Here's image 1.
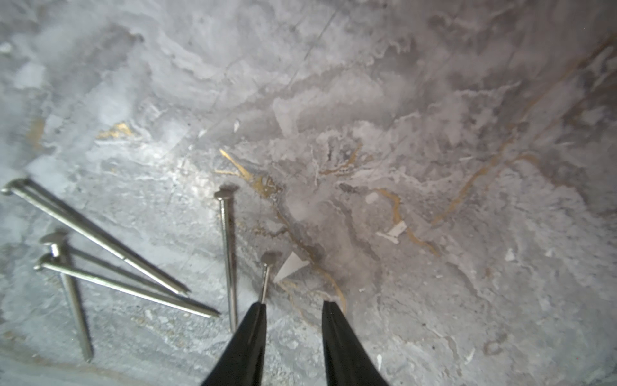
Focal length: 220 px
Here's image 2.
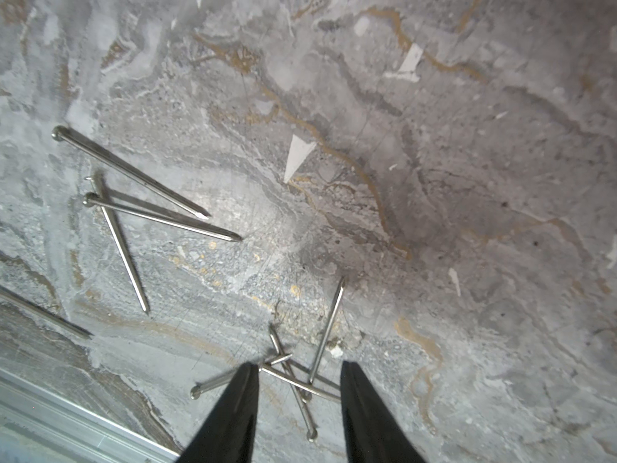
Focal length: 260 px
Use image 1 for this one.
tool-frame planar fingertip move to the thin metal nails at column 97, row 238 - Left by 8.3 centimeters and up by 3.3 centimeters
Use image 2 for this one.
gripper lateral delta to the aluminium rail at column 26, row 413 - Left by 22.5 centimeters
